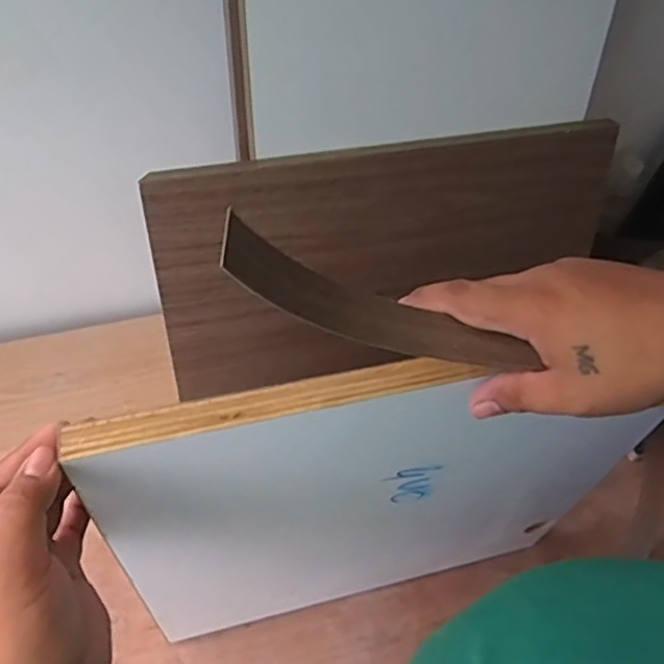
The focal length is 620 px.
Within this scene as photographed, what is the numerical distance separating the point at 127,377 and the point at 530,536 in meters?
0.56

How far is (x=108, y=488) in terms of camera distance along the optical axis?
0.34m

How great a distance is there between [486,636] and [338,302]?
20.1cm

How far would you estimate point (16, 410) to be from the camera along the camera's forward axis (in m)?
0.83

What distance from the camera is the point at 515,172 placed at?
1.955ft

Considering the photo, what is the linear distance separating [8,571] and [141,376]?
618 millimetres

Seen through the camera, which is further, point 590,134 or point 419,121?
point 419,121

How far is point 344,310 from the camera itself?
0.31m

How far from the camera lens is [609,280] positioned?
31.2 centimetres

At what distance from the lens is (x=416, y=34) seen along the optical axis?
644 millimetres

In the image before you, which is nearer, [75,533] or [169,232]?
[75,533]

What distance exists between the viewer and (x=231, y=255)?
0.25 m

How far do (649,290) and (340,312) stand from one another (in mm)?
150

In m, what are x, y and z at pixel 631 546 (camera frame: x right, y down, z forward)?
(0.359, 0.255, 0.775)

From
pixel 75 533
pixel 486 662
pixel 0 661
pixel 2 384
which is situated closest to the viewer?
pixel 0 661

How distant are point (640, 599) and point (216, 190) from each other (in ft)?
1.36

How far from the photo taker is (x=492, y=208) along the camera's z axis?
62.0 cm

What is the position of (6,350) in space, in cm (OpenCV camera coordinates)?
(-46.5, 2.5, 87.2)

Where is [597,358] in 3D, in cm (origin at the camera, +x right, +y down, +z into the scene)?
(12.7, 1.2, 30.1)

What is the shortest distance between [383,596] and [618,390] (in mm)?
515

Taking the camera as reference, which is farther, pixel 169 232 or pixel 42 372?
pixel 42 372

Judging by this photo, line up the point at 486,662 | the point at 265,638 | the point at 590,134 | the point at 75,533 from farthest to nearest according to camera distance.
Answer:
the point at 265,638 → the point at 590,134 → the point at 75,533 → the point at 486,662

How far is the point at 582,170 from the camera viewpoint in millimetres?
607
